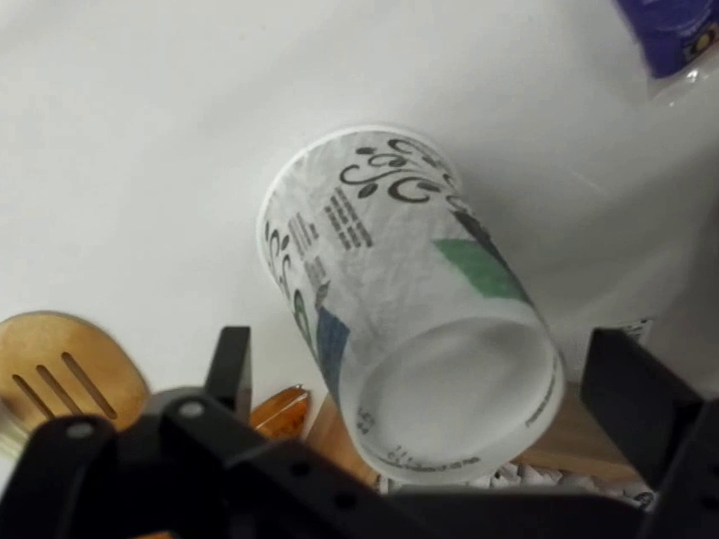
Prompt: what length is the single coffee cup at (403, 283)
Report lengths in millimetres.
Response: roughly 133 millimetres

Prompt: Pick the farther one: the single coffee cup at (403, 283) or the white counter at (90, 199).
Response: the white counter

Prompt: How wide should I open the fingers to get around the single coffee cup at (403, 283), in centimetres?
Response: roughly 6.4 centimetres

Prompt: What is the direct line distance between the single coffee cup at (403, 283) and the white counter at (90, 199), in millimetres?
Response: roughly 131 millimetres

